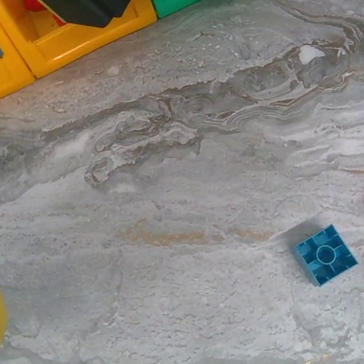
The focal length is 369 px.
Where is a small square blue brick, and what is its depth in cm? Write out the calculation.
Position in the image: (326, 255)
Edge pixels: (304, 267), (344, 243)
Apparent size = √((344 − 304)² + (267 − 243)²) = 47 px
Actual size ≈ 3.3 cm
Distance = focal length × actual size / apparent size = 369 × 3.3 / 47 = 25.9 cm
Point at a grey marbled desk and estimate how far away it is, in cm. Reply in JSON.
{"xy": [157, 159], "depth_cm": 31.6}
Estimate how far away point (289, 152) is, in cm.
30.3
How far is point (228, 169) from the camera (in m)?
0.306
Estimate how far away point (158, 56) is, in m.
0.345
